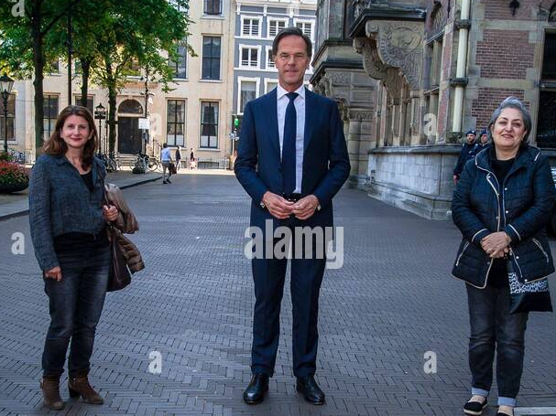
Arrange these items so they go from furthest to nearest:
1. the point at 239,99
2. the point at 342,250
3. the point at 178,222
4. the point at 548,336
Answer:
the point at 239,99 > the point at 178,222 > the point at 342,250 > the point at 548,336

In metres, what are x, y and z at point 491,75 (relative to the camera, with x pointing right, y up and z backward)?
(5.04, 3.11, -19.84)

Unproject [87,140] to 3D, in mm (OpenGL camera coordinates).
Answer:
(-1169, 409, -5177)

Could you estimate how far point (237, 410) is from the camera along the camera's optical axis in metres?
5.23

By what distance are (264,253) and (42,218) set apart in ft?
4.58

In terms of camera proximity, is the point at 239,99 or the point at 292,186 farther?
the point at 239,99

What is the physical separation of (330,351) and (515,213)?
7.92 ft

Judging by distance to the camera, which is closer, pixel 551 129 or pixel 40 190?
pixel 40 190

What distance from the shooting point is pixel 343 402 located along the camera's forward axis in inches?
215

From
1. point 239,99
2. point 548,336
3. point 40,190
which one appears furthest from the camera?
point 239,99

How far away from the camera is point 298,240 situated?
17.7 feet

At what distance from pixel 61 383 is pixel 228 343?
1753mm

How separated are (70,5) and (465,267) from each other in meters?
25.5

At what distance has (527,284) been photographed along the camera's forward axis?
4.93m

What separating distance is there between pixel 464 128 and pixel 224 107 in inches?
1979

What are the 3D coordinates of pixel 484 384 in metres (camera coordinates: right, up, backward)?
(1.34, -1.15, -5.28)

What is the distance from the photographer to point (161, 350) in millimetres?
6782

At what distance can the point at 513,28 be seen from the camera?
19843 millimetres

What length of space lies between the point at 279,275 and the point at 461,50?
1564cm

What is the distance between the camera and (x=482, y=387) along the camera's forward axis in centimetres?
528

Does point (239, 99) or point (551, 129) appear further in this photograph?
point (239, 99)

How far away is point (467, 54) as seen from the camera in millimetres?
19886

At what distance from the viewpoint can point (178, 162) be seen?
2514 inches
